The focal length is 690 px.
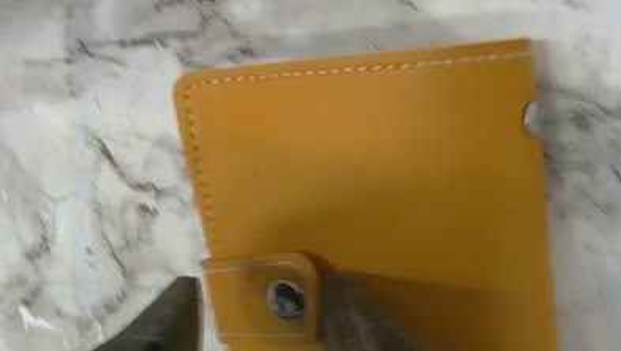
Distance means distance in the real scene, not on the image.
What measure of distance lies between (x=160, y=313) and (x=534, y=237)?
2.87 inches

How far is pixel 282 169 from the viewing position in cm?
15.0

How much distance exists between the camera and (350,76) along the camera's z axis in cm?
13.9

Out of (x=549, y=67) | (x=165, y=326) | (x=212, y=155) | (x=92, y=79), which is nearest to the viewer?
(x=165, y=326)

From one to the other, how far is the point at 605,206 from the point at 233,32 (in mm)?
94

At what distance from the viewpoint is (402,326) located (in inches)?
5.70

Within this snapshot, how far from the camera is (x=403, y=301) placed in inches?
5.65

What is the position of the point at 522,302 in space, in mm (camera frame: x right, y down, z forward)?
(42, 25, 136)

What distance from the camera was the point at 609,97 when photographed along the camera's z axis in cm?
13.3

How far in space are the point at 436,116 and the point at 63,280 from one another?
0.478ft

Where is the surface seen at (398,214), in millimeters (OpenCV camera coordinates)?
(18, 8, 140)

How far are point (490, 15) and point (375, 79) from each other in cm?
2.7

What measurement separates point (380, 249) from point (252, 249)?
32 mm

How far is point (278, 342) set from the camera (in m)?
0.160

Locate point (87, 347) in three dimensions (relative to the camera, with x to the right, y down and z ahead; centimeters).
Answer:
(-7.4, 5.7, 22.4)

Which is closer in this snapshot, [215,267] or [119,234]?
[215,267]

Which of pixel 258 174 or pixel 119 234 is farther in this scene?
pixel 119 234

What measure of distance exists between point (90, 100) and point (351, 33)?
0.085 metres

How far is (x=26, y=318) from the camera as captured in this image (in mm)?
237

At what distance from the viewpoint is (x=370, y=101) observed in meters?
0.138

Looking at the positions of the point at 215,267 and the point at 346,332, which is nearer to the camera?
the point at 346,332

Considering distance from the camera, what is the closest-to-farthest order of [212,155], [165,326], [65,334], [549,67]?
[165,326] → [549,67] → [212,155] → [65,334]

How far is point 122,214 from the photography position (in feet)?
0.665
